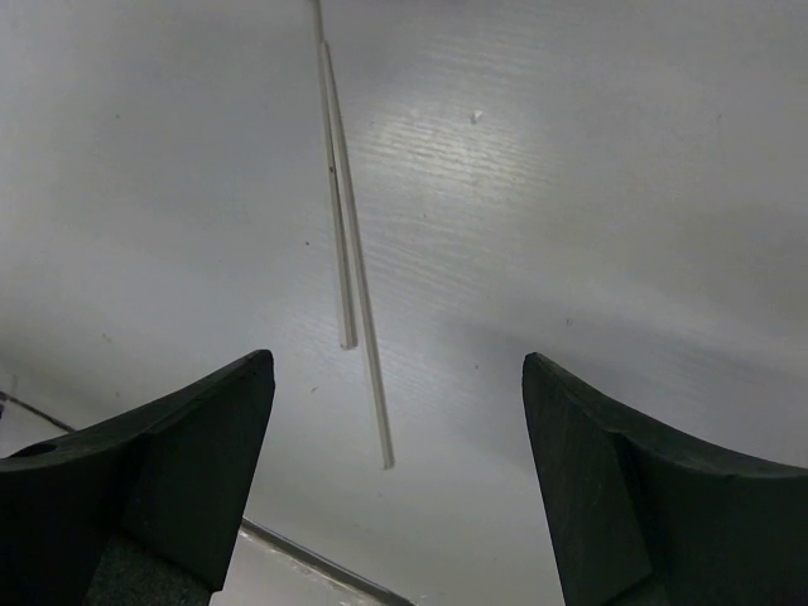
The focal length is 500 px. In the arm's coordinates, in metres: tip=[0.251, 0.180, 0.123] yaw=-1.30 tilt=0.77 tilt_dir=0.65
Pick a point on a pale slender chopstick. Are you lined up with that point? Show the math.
Pale slender chopstick: pixel (349, 205)
Spot straight below the gripper: (479, 304)
Error right in the picture ~ -0.070 m
Error up in the picture ~ 0.050 m
Picture right, in the arm's axes = (cos(yaw), sin(yaw)) = (cos(-1.30), sin(-1.30)) = (0.267, -0.964)
Picture up, in the arm's axes = (-sin(yaw), cos(yaw)) = (0.964, 0.267)
Move = error right * picture right + error up * picture up = -0.070 * (0.267, -0.964) + 0.050 * (0.964, 0.267) = (0.030, 0.081) m
Target = tip + move = (0.251, 0.180) + (0.030, 0.081) = (0.281, 0.261) m
Distance to move = sqrt(0.030**2 + 0.081**2) = 0.086 m
Lined up (within 0.02 m)? 0.086 >= 0.02, so no
